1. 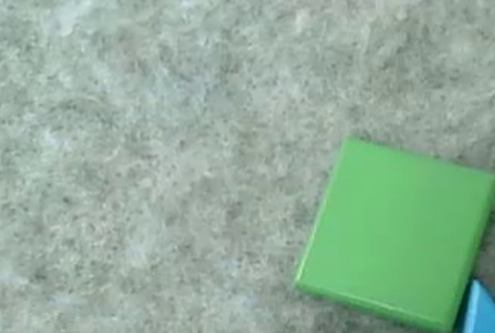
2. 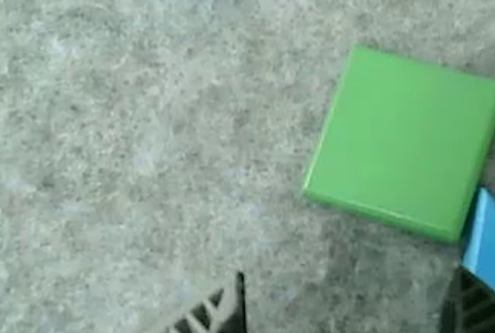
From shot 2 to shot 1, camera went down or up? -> Up
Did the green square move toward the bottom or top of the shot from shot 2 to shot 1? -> Bottom
